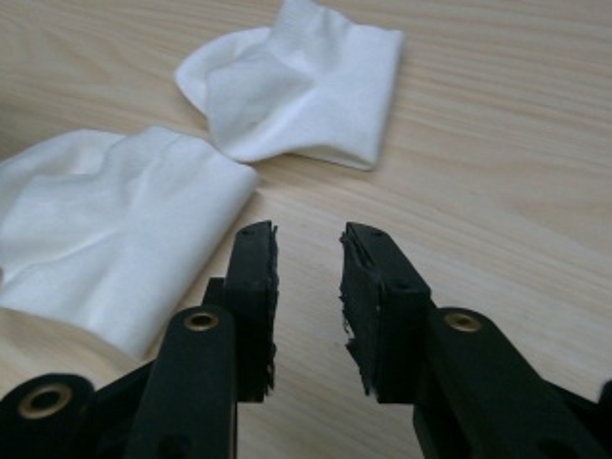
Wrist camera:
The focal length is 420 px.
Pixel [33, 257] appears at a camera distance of 0.15 metres.
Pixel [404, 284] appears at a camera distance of 0.07 metres.
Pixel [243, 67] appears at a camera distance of 0.17 metres.
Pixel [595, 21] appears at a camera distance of 0.22 metres.
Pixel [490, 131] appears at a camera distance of 0.18 metres.
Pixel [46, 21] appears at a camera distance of 0.24 metres.
